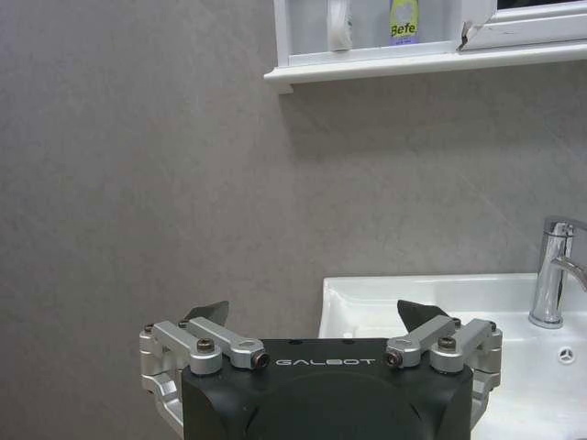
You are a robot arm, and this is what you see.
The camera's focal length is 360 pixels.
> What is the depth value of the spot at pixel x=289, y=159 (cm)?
70.4cm
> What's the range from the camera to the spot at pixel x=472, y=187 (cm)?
67.3cm
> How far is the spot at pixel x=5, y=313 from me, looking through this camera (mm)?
862mm
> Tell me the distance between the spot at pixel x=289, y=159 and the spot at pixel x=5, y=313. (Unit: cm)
78.6cm
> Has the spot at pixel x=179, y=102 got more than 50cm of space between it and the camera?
yes
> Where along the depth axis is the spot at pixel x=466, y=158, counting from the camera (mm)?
664mm
